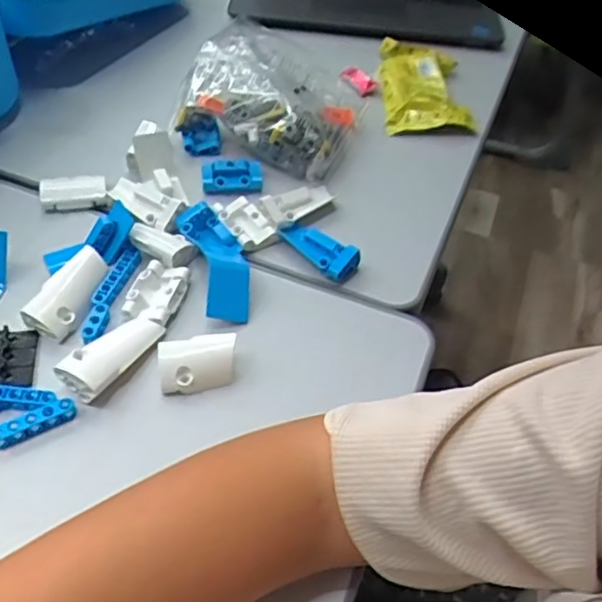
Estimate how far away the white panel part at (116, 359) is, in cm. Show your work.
Endpoints: (68, 389), (147, 318)
True span ≈ 6.9 cm
Apparent span = sqrt((147 - 68)^2 + (389 - 318)^2) = 106 px
Focal length ≈ 630 px
Distance from the camera = focal length * true span / apparent span = 630 * 6.9 / 106 = 41.0 cm
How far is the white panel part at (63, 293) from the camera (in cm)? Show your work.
Endpoints: (96, 251), (29, 328)
True span ≈ 7.1 cm
Apparent span = sqrt((96 - 29)^2 + (328 - 251)^2) = 102 px
Distance from the camera = focal length * true span / apparent span = 630 * 7.1 / 102 = 43.9 cm
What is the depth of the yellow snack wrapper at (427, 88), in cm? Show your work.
Endpoints: (385, 124), (476, 124)
True span ≈ 9.7 cm
Apparent span = 476 - 385 = 91 px
Distance from the camera = focal length * true span / apparent span = 630 * 9.7 / 91 = 67.2 cm
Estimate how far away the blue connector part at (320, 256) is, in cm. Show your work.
Endpoints: (279, 232), (358, 269)
True span ≈ 6.7 cm
Apparent span = sqrt((358 - 279)^2 + (269 - 232)^2) = 87 px
Distance from the camera = focal length * true span / apparent span = 630 * 6.7 / 87 = 48.5 cm
